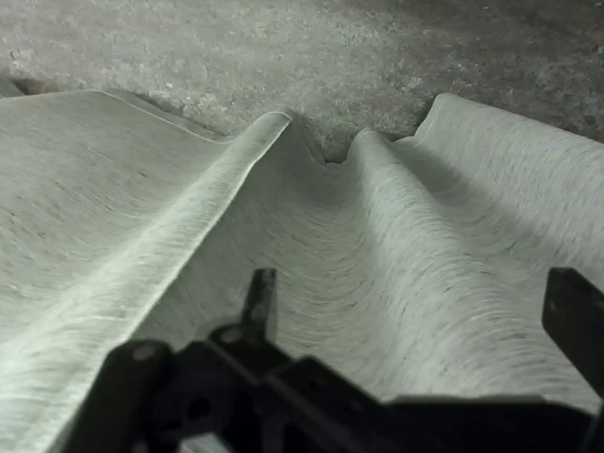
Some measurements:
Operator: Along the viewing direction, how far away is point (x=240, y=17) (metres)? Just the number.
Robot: 1.200
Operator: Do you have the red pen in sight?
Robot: No.
